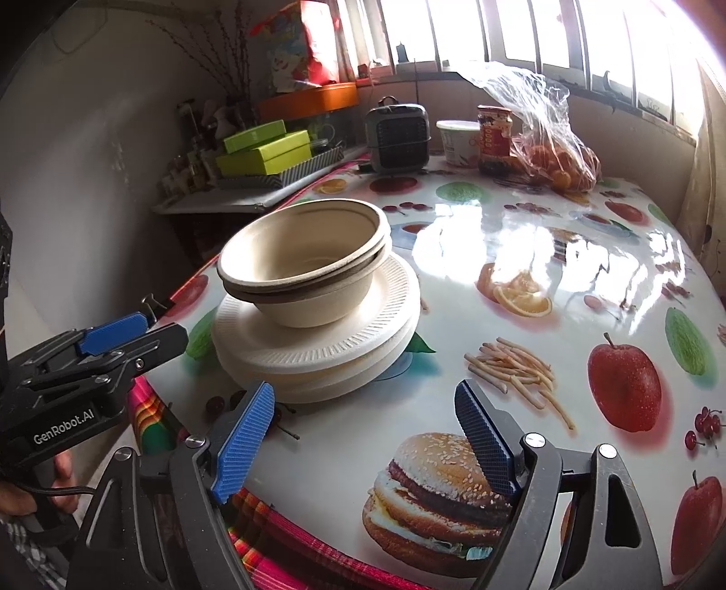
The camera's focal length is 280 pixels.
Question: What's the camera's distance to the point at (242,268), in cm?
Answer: 20.6

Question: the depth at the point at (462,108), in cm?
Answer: 58.7

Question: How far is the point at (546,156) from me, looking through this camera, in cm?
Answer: 36.8

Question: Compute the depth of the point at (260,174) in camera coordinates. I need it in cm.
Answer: 57.4

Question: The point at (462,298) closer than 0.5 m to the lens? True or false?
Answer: true

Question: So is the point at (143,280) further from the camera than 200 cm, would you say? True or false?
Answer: false

